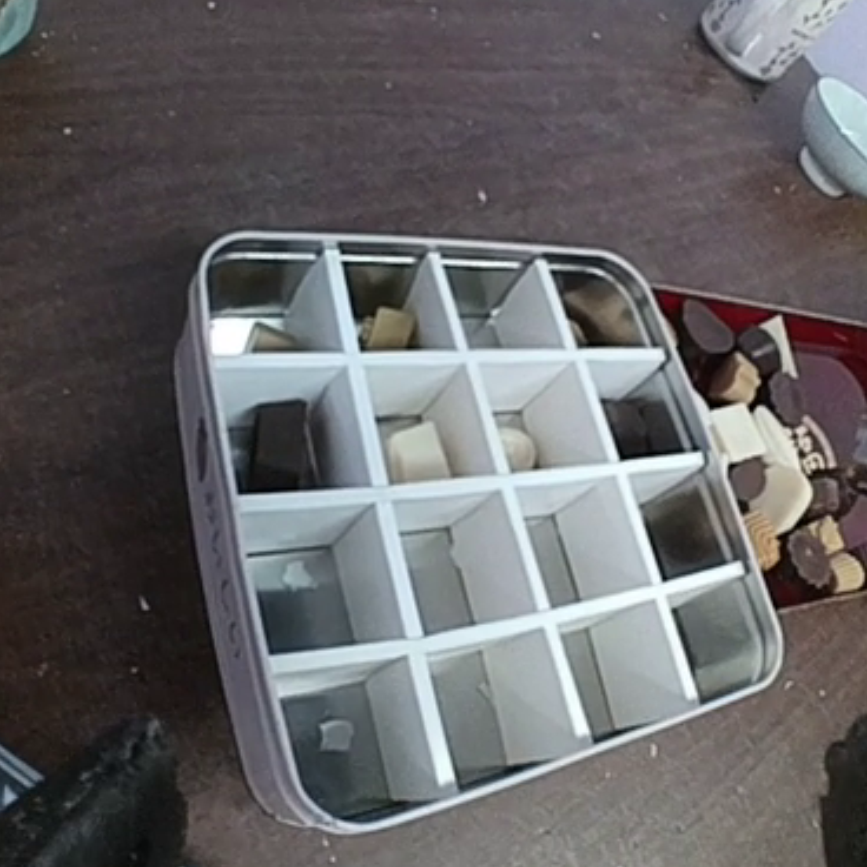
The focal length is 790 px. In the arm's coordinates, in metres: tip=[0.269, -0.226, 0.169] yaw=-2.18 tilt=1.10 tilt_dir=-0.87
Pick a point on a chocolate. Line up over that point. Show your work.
Chocolate: pixel (279, 467)
Spot straight below the gripper: (307, 798)
Error right in the picture ≈ -0.014 m
Error up in the picture ≈ 0.102 m
Picture right, in the arm's axes = (cos(yaw), sin(yaw)) = (cos(-2.18), sin(-2.18)) = (-0.572, -0.820)
Picture up, in the arm's axes = (-sin(yaw), cos(yaw)) = (0.820, -0.572)
Move = error right × picture right + error up × picture up = -0.014 × (-0.572, -0.820) + 0.102 × (0.820, -0.572) = (0.092, -0.047) m
New position = tip + move = (0.269, -0.226) + (0.092, -0.047) = (0.361, -0.273) m
Distance to move = √(0.092² + (-0.047)²) = 0.103 m
Lined up before the move (within 0.02 m)? 0.103 ≥ 0.02, so no
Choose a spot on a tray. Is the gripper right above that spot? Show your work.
Tray: pixel (437, 642)
Spot straight below the gripper: (307, 798)
Error right in the picture ≈ 0.034 m
Error up in the picture ≈ 0.047 m
Picture right, in the arm's axes = (cos(yaw), sin(yaw)) = (cos(-2.18), sin(-2.18)) = (-0.572, -0.820)
Picture up, in the arm's axes = (-sin(yaw), cos(yaw)) = (0.820, -0.572)
Move = error right × picture right + error up × picture up = 0.034 × (-0.572, -0.820) + 0.047 × (0.820, -0.572) = (0.019, -0.055) m
New position = tip + move = (0.269, -0.226) + (0.019, -0.055) = (0.288, -0.281) m
Distance to move = √(0.019² + (-0.055)²) = 0.058 m
Lined up (within 0.02 m)? 0.058 ≥ 0.02, so no
